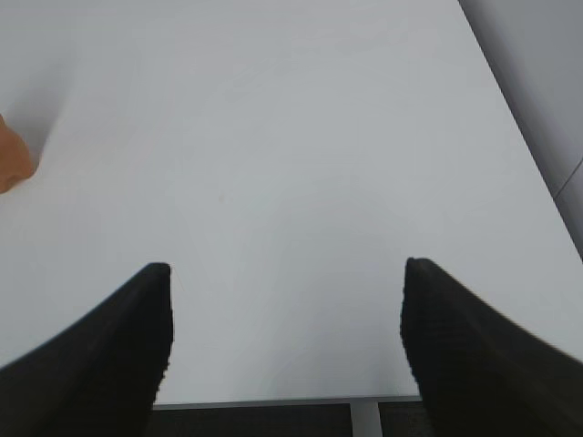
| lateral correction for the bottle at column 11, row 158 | Left. |
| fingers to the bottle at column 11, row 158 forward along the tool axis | 30.5 centimeters. |
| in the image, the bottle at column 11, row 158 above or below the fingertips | Above. |
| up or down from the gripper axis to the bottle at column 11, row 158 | Down. |
